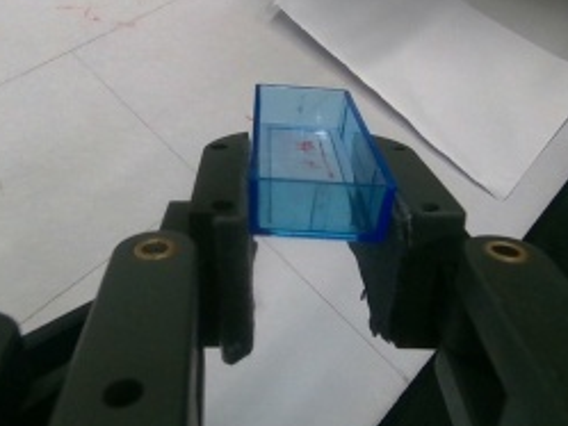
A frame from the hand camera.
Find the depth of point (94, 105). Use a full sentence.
From the viewpoint of this photo, point (94, 105) is 21 cm away.
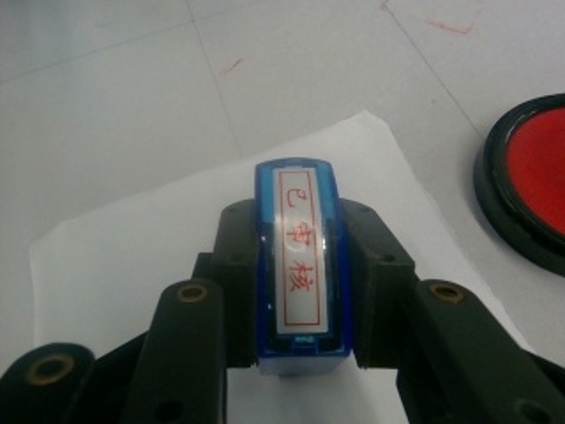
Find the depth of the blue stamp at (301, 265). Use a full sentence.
From the viewpoint of this photo, the blue stamp at (301, 265) is 9 cm away.
